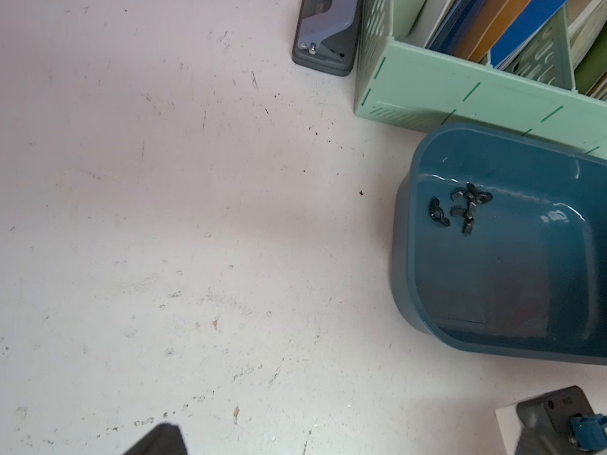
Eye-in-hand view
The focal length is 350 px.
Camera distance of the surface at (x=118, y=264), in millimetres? Its depth is about 274 mm.
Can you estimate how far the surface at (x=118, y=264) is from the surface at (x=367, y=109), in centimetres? Around 23.2 cm, point to point.
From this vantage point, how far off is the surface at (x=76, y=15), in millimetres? The camera is 318 mm from the surface at (x=76, y=15).
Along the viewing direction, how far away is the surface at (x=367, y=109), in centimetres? Looks like 31.7 cm.
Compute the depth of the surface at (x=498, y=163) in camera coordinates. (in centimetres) Its depth is about 29.8 cm.
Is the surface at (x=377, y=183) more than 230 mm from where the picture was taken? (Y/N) Y
